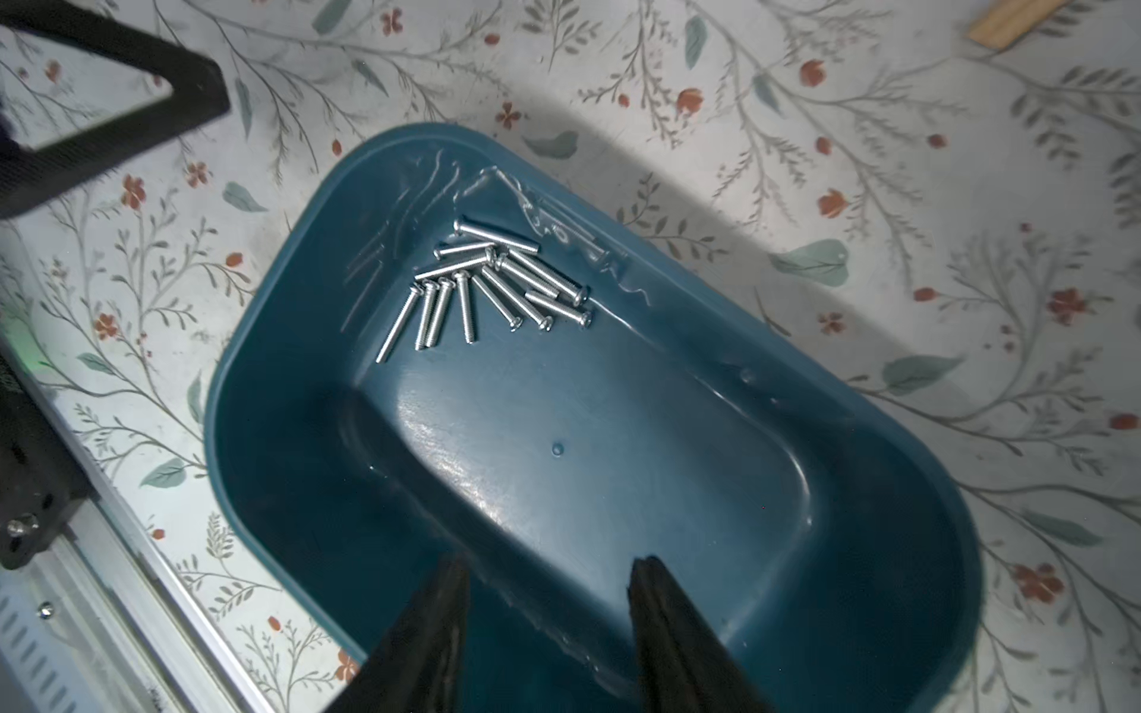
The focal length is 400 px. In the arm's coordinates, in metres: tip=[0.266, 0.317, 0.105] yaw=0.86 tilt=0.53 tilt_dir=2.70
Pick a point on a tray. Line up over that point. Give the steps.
Tray: pixel (564, 451)
Where the gripper would land: (589, 473)
Offset right in the picture ≈ -0.013 m
Offset up in the picture ≈ 0.009 m
Picture right, in the arm's axes = (cos(yaw), sin(yaw)) = (cos(0.86), sin(0.86)) = (0.652, 0.758)
Picture up, in the arm's axes = (-sin(yaw), cos(yaw)) = (-0.758, 0.652)
Move = offset right * picture right + offset up * picture up = -0.013 * (0.652, 0.758) + 0.009 * (-0.758, 0.652) = (-0.015, -0.004) m
New position = tip + move = (0.266, 0.317) + (-0.015, -0.004) = (0.251, 0.313) m
Length of the move = sqrt((-0.015)^2 + (-0.004)^2) = 0.016 m
Already lined up (within 0.02 m)? 0.016 < 0.02, so yes
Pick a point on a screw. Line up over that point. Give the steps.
Screw: pixel (536, 298)
Where the gripper would land: (589, 473)
Offset right in the picture ≈ -0.026 m
Offset up in the picture ≈ 0.078 m
Picture right, in the arm's axes = (cos(yaw), sin(yaw)) = (cos(0.86), sin(0.86)) = (0.652, 0.758)
Picture up, in the arm's axes = (-sin(yaw), cos(yaw)) = (-0.758, 0.652)
Move = offset right * picture right + offset up * picture up = -0.026 * (0.652, 0.758) + 0.078 * (-0.758, 0.652) = (-0.076, 0.031) m
New position = tip + move = (0.266, 0.317) + (-0.076, 0.031) = (0.190, 0.348) m
Length of the move = sqrt((-0.076)^2 + 0.031^2) = 0.082 m
Already lined up (within 0.02 m)? 0.082 >= 0.02, so no
